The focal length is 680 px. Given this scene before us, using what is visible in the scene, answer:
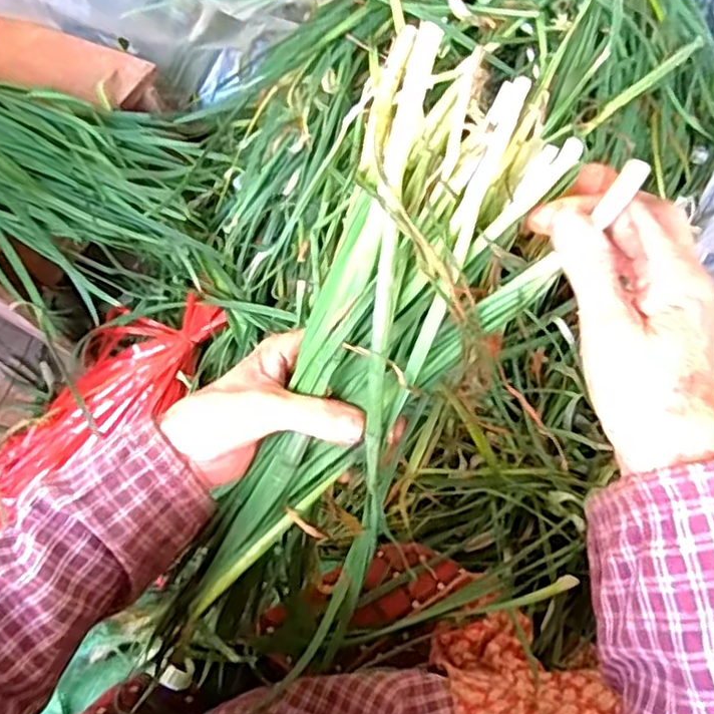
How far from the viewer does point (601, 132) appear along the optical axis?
2.015ft

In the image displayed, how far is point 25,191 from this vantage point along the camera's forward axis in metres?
0.722

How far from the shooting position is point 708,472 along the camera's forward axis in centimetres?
24.6

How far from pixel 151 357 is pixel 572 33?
537 mm

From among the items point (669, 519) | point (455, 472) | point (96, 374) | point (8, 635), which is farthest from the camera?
point (96, 374)

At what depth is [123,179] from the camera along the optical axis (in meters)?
0.709

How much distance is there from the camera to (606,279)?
0.918 ft

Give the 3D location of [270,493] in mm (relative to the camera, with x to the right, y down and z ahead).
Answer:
(-49, 79, 398)

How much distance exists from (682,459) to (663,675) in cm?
8.2

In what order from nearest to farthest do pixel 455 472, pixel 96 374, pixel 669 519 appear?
pixel 669 519, pixel 455 472, pixel 96 374

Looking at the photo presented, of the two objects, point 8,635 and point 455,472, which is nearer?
point 8,635

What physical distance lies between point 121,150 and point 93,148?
0.036 meters

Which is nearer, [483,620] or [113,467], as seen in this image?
[113,467]

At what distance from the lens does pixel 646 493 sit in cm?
25.5

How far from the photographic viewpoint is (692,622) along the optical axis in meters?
0.240

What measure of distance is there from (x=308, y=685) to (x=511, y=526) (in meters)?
0.297

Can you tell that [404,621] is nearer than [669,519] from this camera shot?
No

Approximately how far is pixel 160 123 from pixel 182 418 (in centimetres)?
50.5

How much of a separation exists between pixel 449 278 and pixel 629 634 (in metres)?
0.168

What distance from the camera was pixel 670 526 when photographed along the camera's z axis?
24.8 cm

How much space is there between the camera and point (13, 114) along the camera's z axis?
2.435 feet

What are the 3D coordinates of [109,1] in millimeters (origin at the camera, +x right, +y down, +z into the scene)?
(-281, -407, 794)

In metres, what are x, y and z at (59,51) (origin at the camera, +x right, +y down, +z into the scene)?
(-0.351, -0.363, 0.828)
